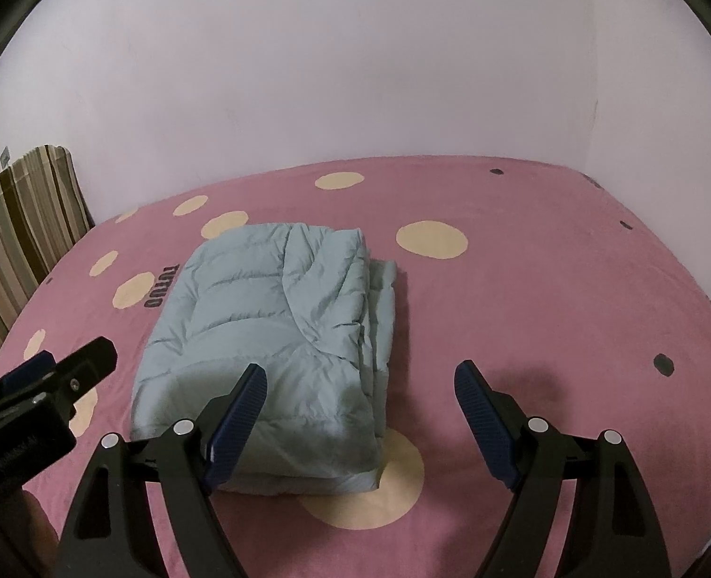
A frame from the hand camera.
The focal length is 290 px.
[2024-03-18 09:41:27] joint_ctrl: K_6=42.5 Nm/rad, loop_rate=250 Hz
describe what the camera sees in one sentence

A folded light grey-blue quilted item lies on a pink surface with cream dots, with black gripper fingers in the foreground, pale walls behind and a striped fabric at the left.

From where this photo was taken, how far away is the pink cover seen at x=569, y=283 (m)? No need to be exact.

roughly 0.33 m

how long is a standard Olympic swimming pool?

50 metres

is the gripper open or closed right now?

The gripper is open.

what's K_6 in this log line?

42.5 Nm/rad

